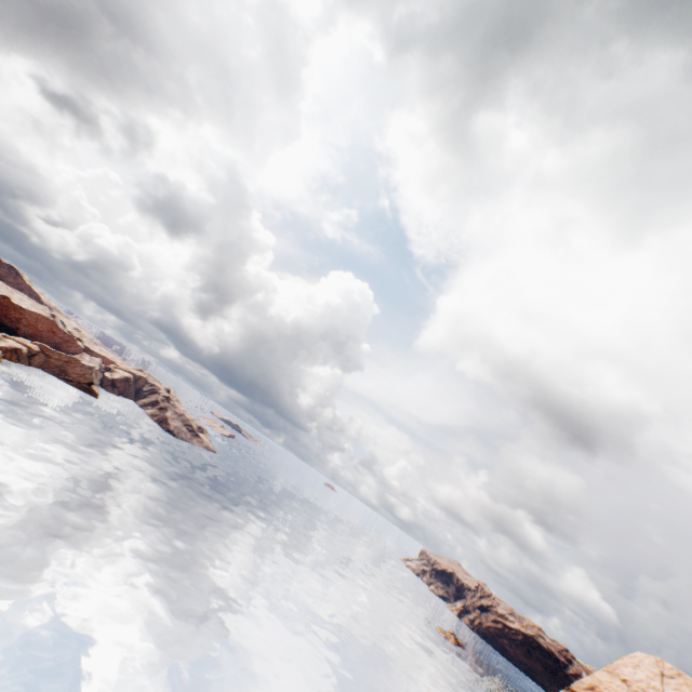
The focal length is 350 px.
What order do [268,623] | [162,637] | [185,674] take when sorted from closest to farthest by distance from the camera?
[185,674], [162,637], [268,623]

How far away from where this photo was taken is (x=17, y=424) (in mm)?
58531

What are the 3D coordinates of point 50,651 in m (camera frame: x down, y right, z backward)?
(23.79, -23.04, -26.95)

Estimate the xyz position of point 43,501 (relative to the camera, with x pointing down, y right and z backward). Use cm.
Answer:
(1958, -3813, -4366)

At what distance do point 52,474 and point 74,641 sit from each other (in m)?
30.6

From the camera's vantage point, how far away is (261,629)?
47156 mm

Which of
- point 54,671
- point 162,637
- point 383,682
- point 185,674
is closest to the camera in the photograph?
point 54,671

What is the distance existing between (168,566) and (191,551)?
8.10 metres

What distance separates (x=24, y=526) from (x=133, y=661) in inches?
768

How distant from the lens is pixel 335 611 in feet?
225

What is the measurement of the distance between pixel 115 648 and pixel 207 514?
150ft

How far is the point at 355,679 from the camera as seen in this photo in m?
50.2

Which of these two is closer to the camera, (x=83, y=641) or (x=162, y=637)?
(x=83, y=641)

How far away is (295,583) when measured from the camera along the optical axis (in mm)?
69375

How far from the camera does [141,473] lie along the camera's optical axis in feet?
238

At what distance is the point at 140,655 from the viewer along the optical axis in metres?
31.6

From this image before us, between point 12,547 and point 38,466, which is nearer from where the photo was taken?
point 12,547

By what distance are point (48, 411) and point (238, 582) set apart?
177 ft

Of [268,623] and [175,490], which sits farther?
[175,490]

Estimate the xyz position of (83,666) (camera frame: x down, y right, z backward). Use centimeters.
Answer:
(2547, -2083, -2748)

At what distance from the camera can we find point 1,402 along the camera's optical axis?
62.4m

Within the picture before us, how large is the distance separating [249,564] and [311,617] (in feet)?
46.8

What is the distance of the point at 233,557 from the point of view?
62.5 metres
